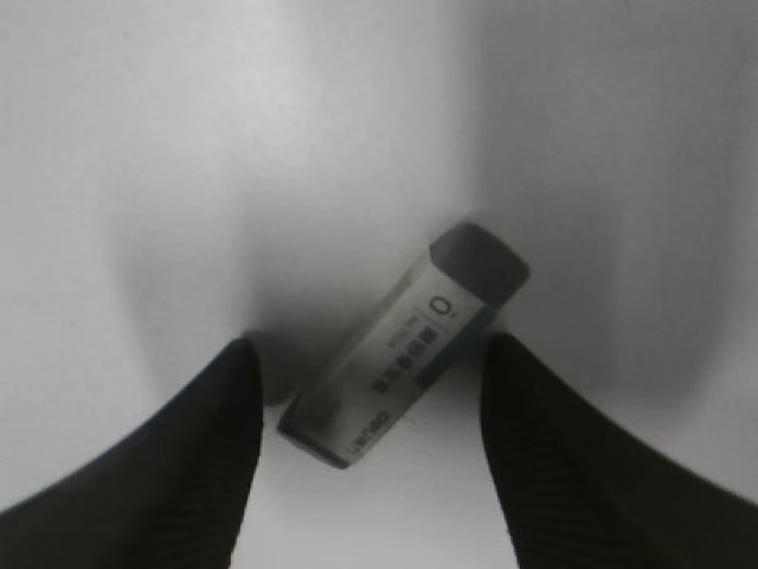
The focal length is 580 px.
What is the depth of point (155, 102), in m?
0.103
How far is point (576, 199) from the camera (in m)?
0.107
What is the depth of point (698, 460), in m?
0.128
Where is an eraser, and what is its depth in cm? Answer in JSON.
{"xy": [406, 359], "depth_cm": 11.2}
